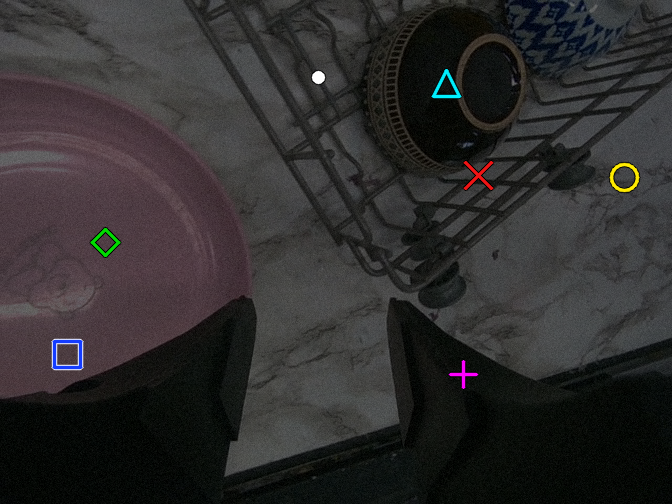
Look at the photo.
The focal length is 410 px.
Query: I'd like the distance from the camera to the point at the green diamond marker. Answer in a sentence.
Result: I'd estimate 224 millimeters.
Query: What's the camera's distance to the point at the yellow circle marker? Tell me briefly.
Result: Around 412 millimeters.
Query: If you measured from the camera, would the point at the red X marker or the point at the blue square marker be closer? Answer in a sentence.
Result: The point at the blue square marker is in front.
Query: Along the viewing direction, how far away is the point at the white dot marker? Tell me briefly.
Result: Around 260 millimeters.
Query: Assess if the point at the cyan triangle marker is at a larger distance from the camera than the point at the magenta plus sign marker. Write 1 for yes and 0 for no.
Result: 1
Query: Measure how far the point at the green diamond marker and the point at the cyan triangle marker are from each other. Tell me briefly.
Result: About 209 millimeters apart.
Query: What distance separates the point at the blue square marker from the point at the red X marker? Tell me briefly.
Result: Just about 311 millimeters.
